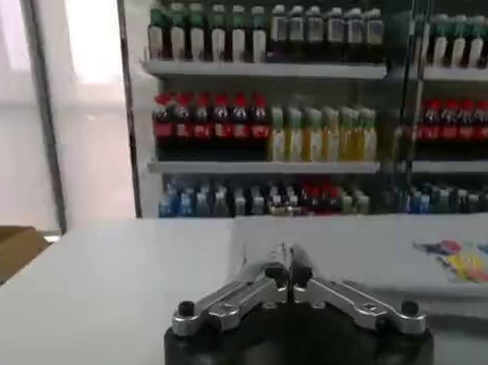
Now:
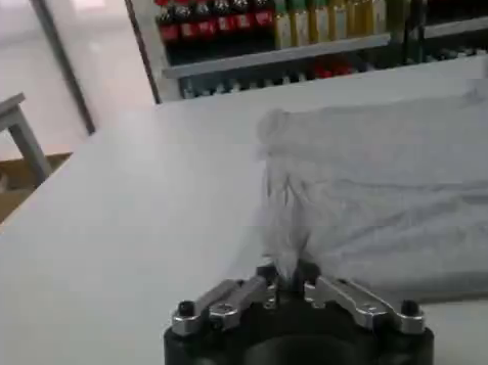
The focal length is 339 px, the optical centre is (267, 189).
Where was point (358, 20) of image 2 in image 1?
[350, 147]
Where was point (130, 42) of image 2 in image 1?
[123, 131]
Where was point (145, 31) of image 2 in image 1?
[139, 123]
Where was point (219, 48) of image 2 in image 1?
[211, 151]
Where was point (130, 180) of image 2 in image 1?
[63, 349]
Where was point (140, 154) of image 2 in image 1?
[91, 298]
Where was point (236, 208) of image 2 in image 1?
out of view
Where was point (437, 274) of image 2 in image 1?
out of view
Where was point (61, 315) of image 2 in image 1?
out of view
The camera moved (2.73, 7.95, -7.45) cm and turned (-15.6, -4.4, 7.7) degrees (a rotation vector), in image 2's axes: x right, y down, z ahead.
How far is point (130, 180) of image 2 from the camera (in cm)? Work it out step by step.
Same point in image 1: (63, 349)
Lens distortion: small
Corrected for the turn = (63, 349) rotated by (15.6, 4.4, -7.7) degrees = (127, 264)
Parallax in y = 264 − 180 = 84 px
Pixels from centre = 264 − 189 = 75 px
Depth = (focal length × move down − pixels from centre × move ahead) / parallax = (339 × 7.95 − 75 × (-7.45)) / 84 = (2695.05 − (-558.75)) / 84 = 3253.8 / 84 = 38.7 cm
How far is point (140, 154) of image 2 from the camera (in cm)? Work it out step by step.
Same point in image 1: (91, 298)
Lens distortion: small
Corrected for the turn = (91, 298) rotated by (15.6, 4.4, -7.7) degrees = (140, 219)
Parallax in y = 219 − 154 = 65 px
Pixels from centre = 219 − 189 = 30 px
Depth = (focal length × move down − pixels from centre × move ahead) / parallax = (339 × 7.95 − 30 × (-7.45)) / 65 = (2695.05 − (-223.5)) / 65 = 2918.55 / 65 = 44.9 cm
